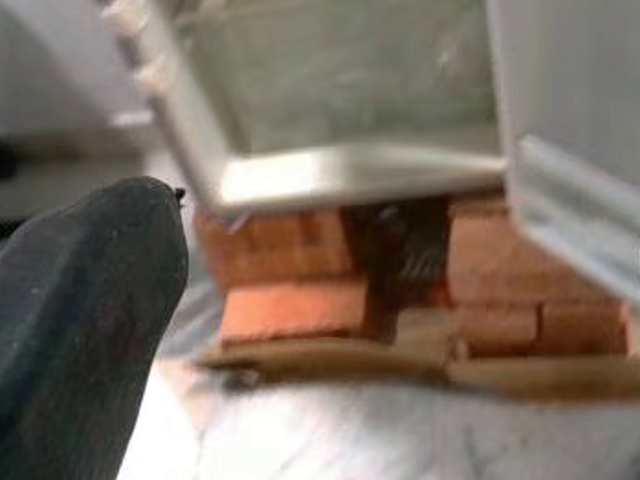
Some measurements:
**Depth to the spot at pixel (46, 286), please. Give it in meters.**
0.070 m

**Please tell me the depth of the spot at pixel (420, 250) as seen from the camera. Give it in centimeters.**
117.1 cm

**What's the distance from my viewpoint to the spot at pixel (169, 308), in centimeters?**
10.2 cm

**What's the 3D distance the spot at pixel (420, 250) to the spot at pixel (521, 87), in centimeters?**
54.6 cm

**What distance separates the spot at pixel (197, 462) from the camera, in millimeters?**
1033 mm

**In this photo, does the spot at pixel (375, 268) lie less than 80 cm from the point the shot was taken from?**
no

